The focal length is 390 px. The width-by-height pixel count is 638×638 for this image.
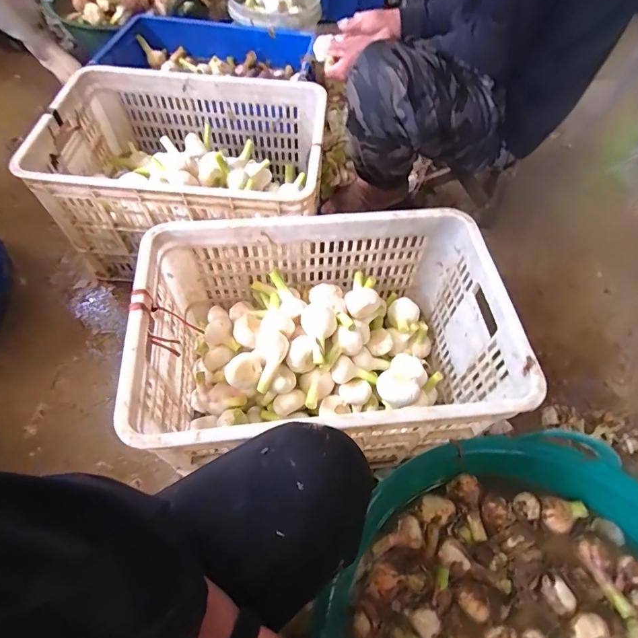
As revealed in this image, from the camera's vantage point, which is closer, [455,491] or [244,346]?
[455,491]

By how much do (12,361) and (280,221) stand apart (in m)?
0.675

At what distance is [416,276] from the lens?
0.801 m

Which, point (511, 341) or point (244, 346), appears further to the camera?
point (244, 346)

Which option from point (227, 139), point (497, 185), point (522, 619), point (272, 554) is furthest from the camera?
point (497, 185)

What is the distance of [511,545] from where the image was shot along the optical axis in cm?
55.1

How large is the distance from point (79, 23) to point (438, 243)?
1.307 m

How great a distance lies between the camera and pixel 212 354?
27.56 inches

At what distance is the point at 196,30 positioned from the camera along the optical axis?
115.8 centimetres

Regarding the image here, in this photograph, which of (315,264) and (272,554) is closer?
(272,554)

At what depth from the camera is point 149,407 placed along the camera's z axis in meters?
0.521

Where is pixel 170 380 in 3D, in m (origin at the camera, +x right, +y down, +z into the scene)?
(-0.240, 0.102, 0.623)

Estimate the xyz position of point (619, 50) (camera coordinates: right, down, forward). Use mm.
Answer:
(1309, -1162, 1780)

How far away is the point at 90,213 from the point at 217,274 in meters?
0.287

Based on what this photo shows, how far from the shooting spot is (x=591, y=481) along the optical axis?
56.9 centimetres

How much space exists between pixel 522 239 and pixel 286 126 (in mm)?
681

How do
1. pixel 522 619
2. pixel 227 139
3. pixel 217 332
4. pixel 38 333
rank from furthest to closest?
pixel 227 139 > pixel 38 333 > pixel 217 332 > pixel 522 619

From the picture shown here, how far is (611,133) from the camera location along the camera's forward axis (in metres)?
1.626

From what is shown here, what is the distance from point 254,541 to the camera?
333 mm

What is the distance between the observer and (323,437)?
14.89 inches

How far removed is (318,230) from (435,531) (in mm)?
502

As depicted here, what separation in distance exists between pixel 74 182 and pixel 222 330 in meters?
0.368

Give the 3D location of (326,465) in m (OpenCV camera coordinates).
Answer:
(0.007, 0.140, 0.359)
